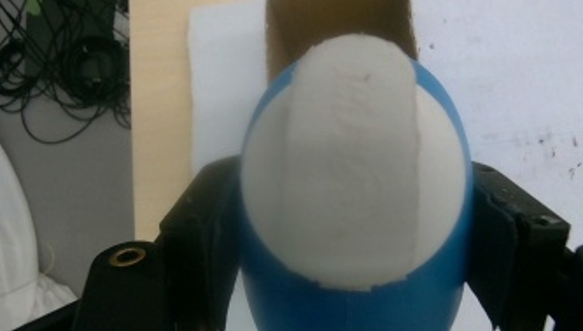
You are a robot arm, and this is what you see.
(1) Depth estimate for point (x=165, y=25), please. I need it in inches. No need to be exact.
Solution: Approx. 19 in
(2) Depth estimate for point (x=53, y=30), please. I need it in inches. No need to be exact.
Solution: Approx. 48 in
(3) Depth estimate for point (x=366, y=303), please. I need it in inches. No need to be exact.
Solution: Approx. 3 in
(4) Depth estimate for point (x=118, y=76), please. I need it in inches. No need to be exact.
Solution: Approx. 46 in
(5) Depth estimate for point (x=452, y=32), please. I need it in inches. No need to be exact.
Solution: Approx. 16 in
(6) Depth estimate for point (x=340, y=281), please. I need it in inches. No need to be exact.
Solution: Approx. 3 in
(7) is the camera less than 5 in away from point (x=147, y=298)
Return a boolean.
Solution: True
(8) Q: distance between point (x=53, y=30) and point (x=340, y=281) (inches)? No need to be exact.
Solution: Approx. 57 in
